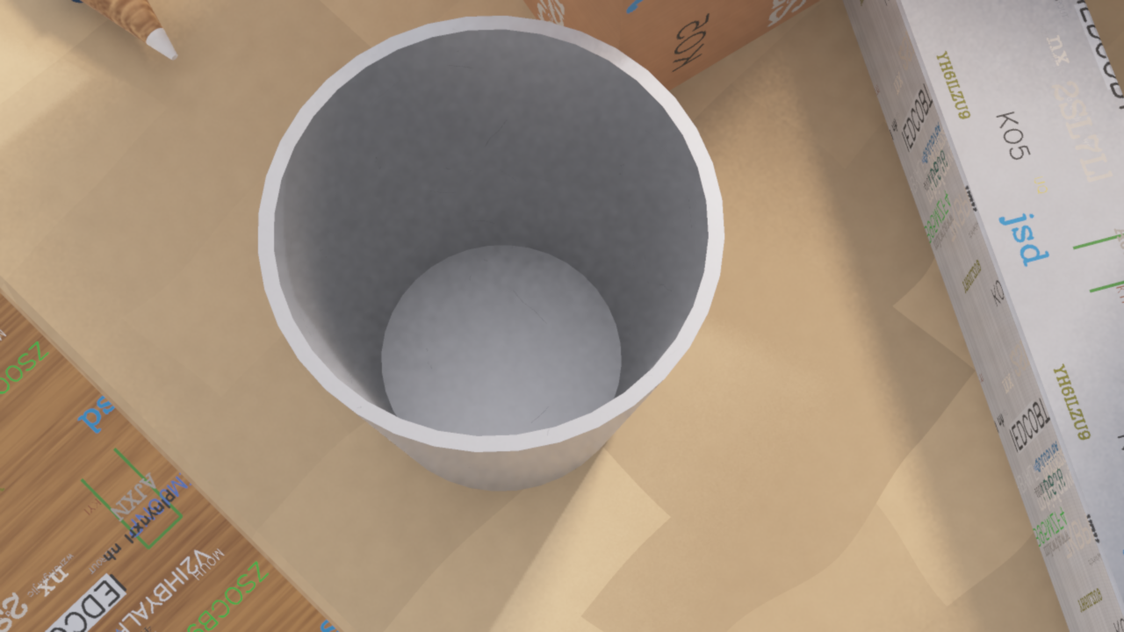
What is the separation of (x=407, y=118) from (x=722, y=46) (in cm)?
10.3

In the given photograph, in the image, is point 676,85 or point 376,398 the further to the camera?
point 676,85

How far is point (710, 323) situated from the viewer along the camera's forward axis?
1.475ft

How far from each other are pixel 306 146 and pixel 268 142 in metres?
0.097

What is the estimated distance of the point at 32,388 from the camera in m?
1.354

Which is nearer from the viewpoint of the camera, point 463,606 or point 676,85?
point 463,606

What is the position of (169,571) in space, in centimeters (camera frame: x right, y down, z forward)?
(-27.3, 17.8, 131.4)

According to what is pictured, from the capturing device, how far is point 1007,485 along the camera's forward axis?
1.436 feet

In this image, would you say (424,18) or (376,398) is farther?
(424,18)

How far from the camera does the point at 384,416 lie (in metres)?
0.348

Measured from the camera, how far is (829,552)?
433 millimetres

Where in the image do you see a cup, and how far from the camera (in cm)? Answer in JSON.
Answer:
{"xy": [492, 243], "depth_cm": 45.0}

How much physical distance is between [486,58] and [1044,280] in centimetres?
13.1

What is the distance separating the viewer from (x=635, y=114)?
37.9 cm

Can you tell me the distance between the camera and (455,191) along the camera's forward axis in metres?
0.426

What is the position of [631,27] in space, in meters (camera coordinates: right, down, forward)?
(0.015, -0.064, 0.418)

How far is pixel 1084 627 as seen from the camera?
0.416 m

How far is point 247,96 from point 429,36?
0.354 feet
